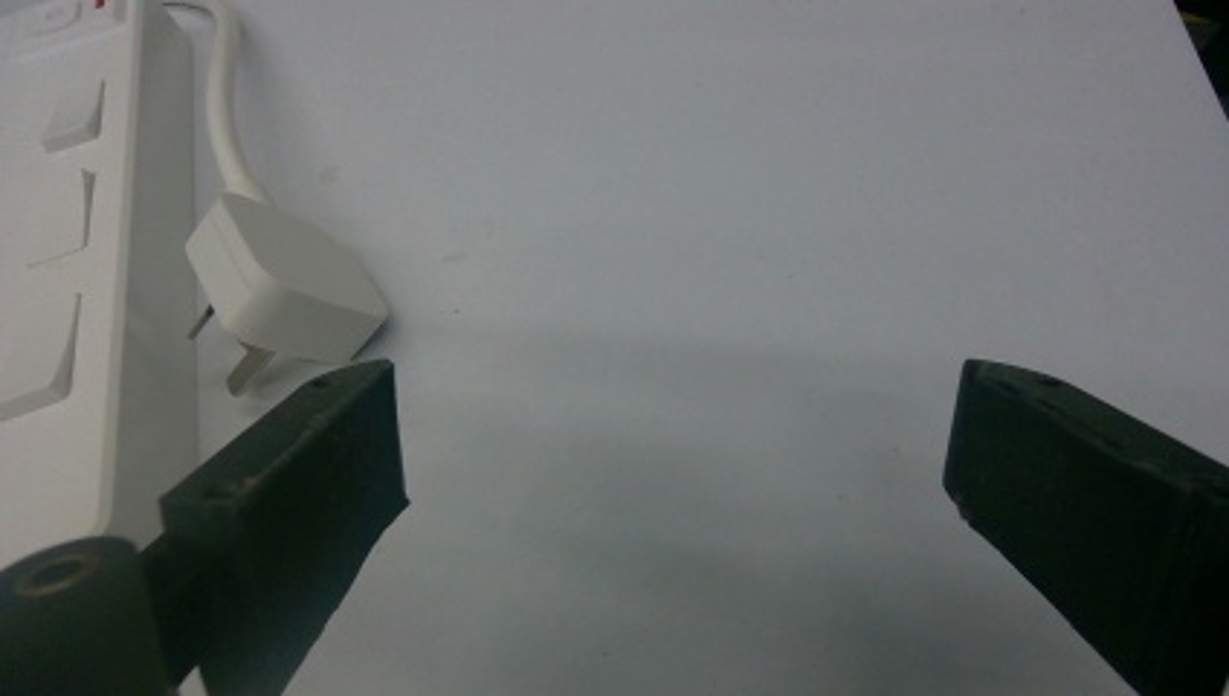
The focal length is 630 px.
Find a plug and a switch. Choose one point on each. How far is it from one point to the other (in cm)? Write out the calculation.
Plug: pixel (297, 300), depth ≈ 13.1 cm
Switch: pixel (36, 366), depth ≈ 13.4 cm
Offset across the image ≈ 5.9 cm
Depth offset = 13.4 − 13.1 = 0.3 cm
Straight-line distance = √(offset across the image² + depth offset²) = √(5.9² + 0.3²) = 5.9 cm
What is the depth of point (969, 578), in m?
0.115
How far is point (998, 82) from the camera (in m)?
0.181
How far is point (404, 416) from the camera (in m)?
0.146
